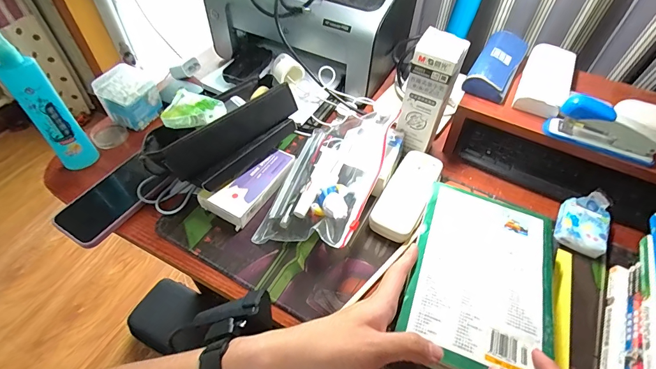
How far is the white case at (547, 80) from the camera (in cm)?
54.1
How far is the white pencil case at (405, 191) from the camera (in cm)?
50.8
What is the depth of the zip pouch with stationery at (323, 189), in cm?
49.1
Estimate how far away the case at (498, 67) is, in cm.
55.8
